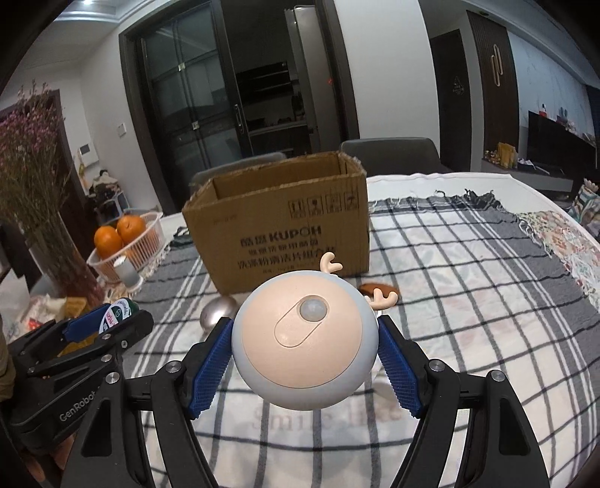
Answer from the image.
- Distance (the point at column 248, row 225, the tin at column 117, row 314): 178 millimetres
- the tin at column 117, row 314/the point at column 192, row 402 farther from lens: The tin at column 117, row 314
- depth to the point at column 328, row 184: 242 millimetres
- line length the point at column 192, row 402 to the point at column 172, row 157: 1907 millimetres
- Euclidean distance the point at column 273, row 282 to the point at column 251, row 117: 3788 millimetres
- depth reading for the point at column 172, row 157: 1465 millimetres
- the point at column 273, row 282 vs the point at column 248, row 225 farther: The point at column 248, row 225
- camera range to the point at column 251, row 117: 3076 millimetres
